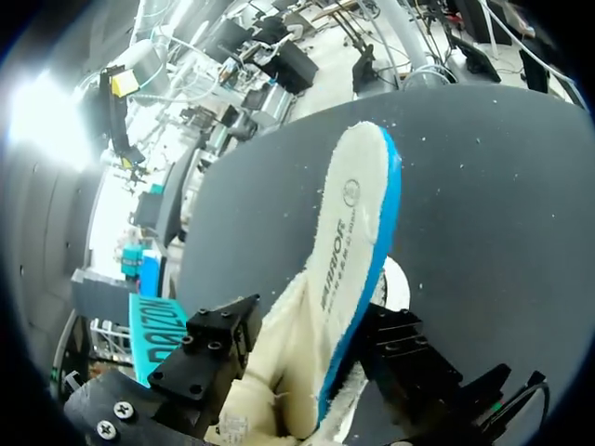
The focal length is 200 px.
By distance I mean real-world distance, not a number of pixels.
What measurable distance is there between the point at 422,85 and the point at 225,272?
42.00 inches

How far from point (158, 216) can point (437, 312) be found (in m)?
2.027

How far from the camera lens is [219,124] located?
8.508ft

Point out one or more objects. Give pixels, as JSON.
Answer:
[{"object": "insole", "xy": [357, 252]}]

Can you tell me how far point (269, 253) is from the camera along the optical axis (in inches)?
9.40

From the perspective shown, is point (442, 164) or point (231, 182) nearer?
point (442, 164)

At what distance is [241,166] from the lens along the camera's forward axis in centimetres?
36.7

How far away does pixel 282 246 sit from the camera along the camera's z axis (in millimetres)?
226

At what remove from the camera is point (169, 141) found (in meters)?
2.680

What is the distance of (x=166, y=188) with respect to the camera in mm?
1554

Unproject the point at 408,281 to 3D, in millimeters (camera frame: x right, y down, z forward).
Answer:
(78, 39, 128)

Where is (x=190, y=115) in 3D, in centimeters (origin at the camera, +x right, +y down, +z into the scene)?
(-208.4, -207.6, 273.3)

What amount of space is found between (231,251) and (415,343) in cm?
28.9

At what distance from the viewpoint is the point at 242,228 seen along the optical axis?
0.975 feet

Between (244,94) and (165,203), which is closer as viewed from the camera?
(165,203)

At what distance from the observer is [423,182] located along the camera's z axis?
0.448ft

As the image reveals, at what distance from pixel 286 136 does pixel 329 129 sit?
88 millimetres

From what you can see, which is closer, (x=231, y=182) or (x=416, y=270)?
(x=416, y=270)
